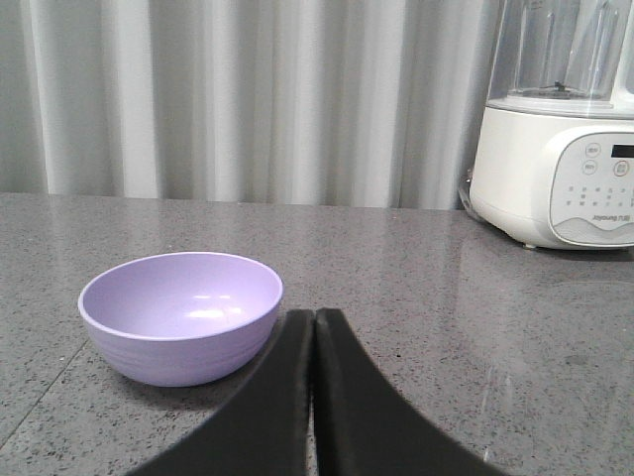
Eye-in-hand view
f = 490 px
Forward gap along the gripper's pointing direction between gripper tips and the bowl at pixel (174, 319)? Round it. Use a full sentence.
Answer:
In the pointing direction, the distance still to close between the jaws and the bowl at pixel (174, 319) is 0.23 m.
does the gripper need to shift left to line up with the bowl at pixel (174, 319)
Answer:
Yes.
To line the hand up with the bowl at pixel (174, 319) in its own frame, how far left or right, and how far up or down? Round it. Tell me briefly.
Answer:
You'd move 0.11 m to the left and 0.14 m down.
